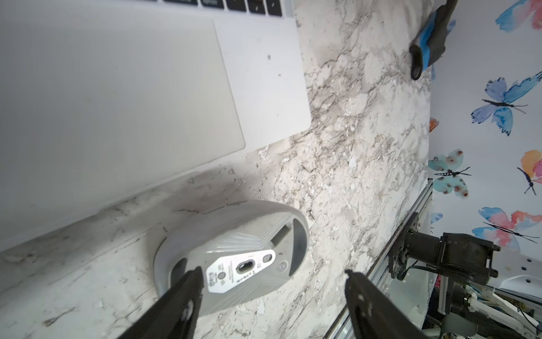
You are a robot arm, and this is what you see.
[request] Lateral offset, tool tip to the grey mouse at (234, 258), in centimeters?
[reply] 2.4 centimeters left
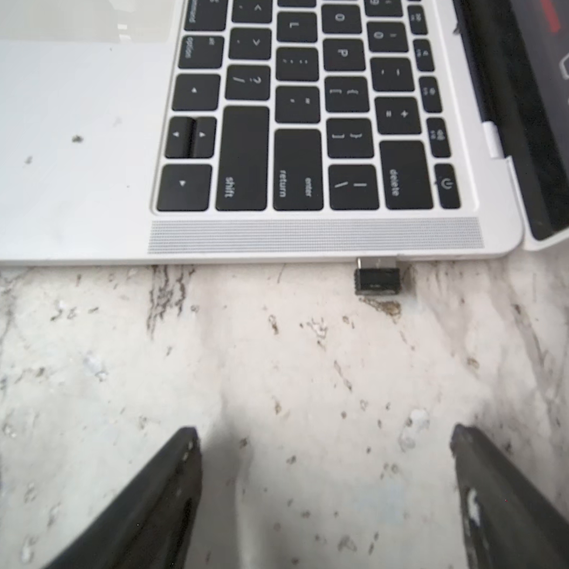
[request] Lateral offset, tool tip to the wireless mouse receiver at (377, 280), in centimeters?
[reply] 1.7 centimeters right
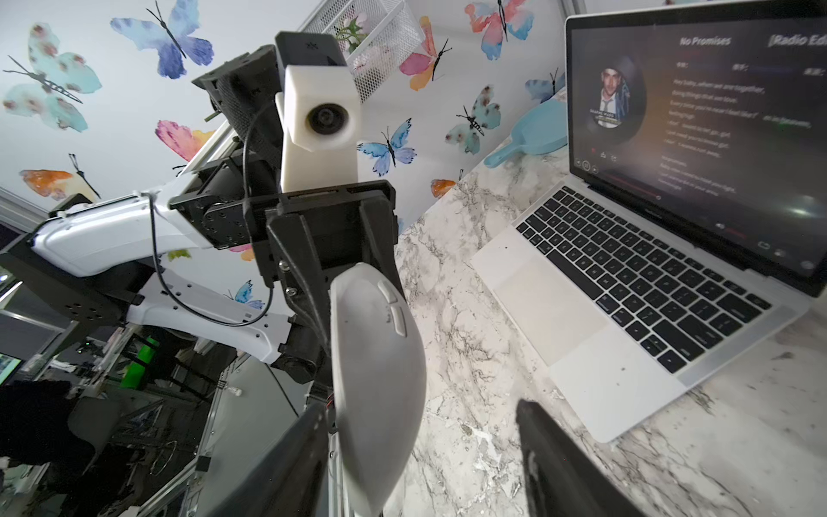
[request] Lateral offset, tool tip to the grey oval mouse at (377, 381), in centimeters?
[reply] 1.5 centimeters left
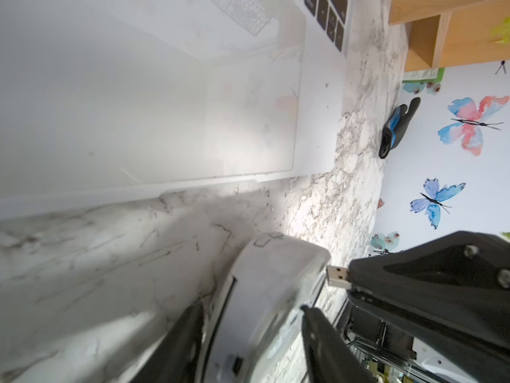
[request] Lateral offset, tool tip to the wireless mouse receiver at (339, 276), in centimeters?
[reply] 4.1 centimeters right
